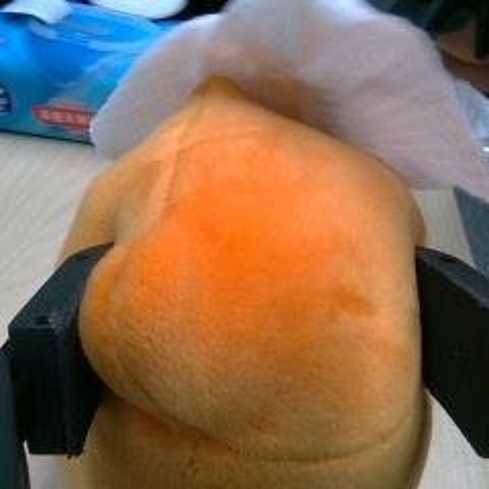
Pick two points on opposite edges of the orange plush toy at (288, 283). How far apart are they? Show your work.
Actual size ≈ 6.0 cm
Edges: (88, 283), (414, 283)
Size in pixels = 414 − 88 = 326 px
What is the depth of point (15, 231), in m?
0.269
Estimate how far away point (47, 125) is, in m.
0.333
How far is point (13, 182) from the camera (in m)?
0.306
